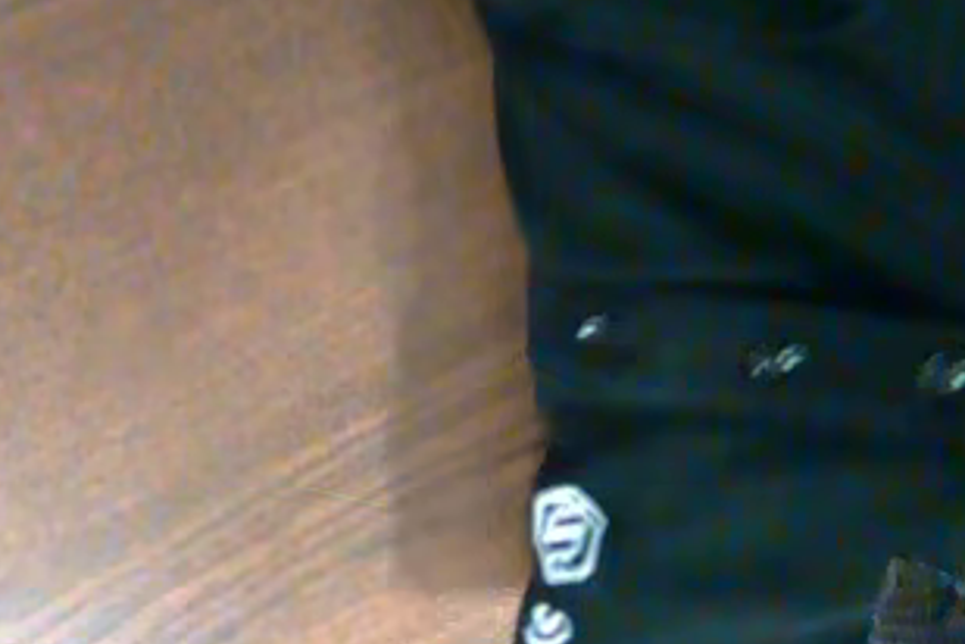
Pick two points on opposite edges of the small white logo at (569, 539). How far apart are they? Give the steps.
Physical size ≈ 2.4 cm
Opposite edges: (569, 486), (569, 583)
Apparent size = 583 - 486 = 97 px
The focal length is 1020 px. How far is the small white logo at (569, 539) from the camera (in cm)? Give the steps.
Depth = focal length * physical size / apparent size = 1020 * 2.4 / 97 = 25.2 cm
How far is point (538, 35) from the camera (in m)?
0.238
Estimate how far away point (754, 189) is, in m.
0.241
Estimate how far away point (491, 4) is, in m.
0.237
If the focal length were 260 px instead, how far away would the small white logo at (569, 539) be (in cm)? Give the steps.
Depth = focal length * physical size / apparent size = 260 * 2.4 / 97 = 6.4 cm
